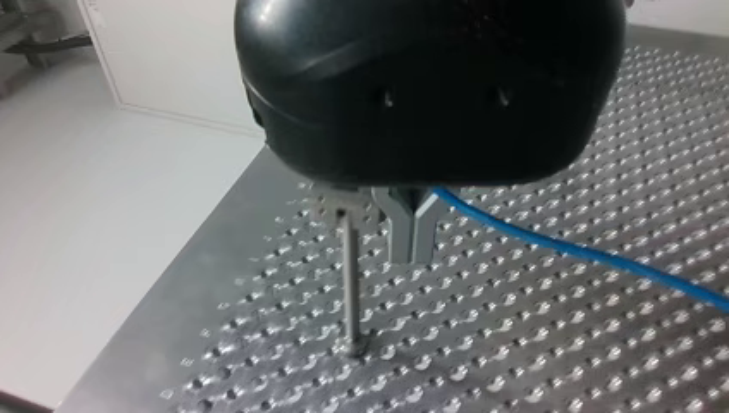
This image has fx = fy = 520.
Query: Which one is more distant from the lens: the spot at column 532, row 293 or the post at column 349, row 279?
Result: the spot at column 532, row 293
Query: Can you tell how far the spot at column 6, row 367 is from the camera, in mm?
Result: about 1071 mm
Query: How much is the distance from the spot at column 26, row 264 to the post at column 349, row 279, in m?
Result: about 1.290 m
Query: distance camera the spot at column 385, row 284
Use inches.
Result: about 13.0 in
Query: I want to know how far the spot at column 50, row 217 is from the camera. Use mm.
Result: about 1362 mm
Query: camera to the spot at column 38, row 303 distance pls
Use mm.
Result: about 1179 mm
